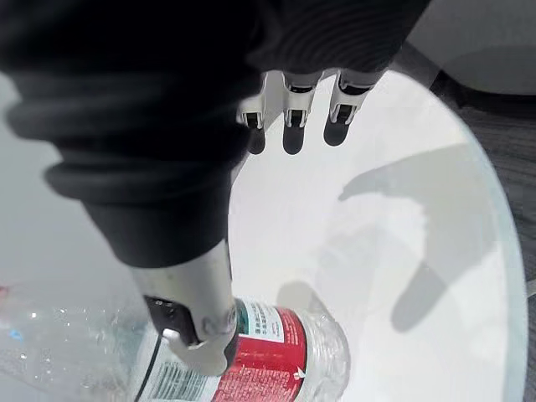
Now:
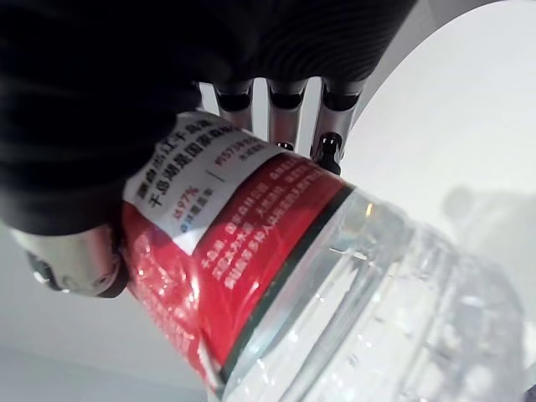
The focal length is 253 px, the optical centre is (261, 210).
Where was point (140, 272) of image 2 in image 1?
moved
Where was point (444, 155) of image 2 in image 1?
[307, 242]
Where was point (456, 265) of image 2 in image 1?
moved
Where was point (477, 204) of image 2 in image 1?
[337, 317]
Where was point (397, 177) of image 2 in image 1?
[266, 255]
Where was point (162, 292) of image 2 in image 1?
moved
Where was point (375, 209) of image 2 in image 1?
moved
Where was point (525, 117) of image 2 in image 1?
[381, 220]
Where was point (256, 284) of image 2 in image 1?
out of view
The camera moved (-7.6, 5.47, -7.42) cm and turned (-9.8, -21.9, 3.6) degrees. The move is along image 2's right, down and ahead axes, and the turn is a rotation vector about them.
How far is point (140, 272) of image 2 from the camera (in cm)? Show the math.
Match in image 1: it moved, so can't triangulate
Estimated depth ≈ 7.2 cm
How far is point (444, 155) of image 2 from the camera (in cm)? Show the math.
Match in image 1: (307, 242)
Lens distortion: small
With the camera's turn undone = (307, 242) rotated by (9.8, 21.9, -3.6) degrees = (421, 193)
Parallax in y = 193 - 155 = 38 px
Pixels from centre = 193 - 210 = -17 px
Depth = (focal length * move down - pixels from centre * move ahead) / parallax = (253 * 5.47 - (-17) * (-7.42)) / 38 = (1383.91 - 126.14) / 38 = 1257.77 / 38 = 33.1 cm
